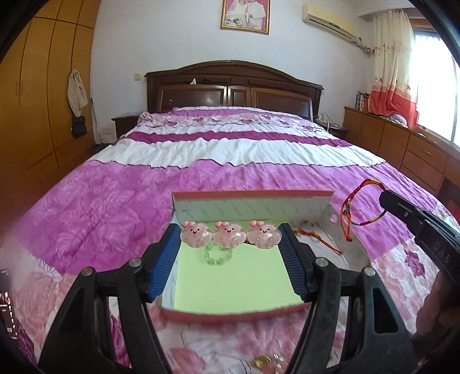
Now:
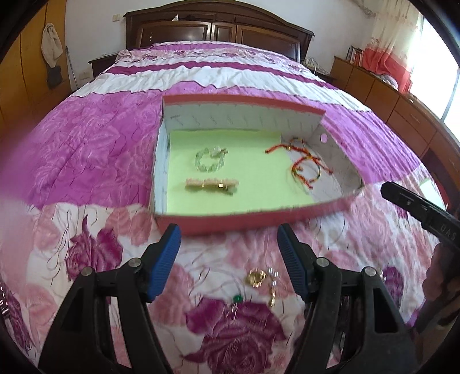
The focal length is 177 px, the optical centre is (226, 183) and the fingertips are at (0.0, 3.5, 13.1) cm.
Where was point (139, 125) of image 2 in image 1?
[157, 210]
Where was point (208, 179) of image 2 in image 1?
[216, 273]
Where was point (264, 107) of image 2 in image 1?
[270, 199]
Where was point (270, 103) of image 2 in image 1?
[276, 194]
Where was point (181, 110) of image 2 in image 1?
[191, 206]
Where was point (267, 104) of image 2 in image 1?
[273, 196]
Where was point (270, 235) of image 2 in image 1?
[279, 325]
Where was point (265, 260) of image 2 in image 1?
[273, 347]
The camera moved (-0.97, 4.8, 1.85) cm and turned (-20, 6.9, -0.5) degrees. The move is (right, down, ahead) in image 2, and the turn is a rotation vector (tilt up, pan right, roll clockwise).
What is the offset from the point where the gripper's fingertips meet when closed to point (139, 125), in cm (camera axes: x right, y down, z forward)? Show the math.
Match in image 1: (157, 210)
Lens distortion: too large to triangulate
Estimated depth ≈ 27.7 cm
Right of the camera ≈ -15.8 cm
Down from the camera ≈ -10.6 cm
From the fingertips = (right, down, depth) − fingertips = (-15.8, -10.6, 27.7) − (0.0, 3.5, 13.1) = (-15.8, -14.1, 14.6) cm
Would closing now pinch that exact spot? no
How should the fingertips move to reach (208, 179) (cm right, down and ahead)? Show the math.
Match in image 1: (216, 273)
Lens distortion: too large to triangulate
Estimated depth ≈ 21.8 cm
Right of the camera = (x − centre x) × depth / focal length = (208 − 226) × 21.8 / 177 = -2.2 cm
Down from the camera = (y − centre y) × depth / focal length = (179 − 183) × 21.8 / 177 = -0.5 cm
From the fingertips = (right, down, depth) − fingertips = (-2.2, -0.5, 21.8) − (0.0, 3.5, 13.1) = (-2.2, -4.0, 8.7) cm
Would closing now pinch that exact spot? no
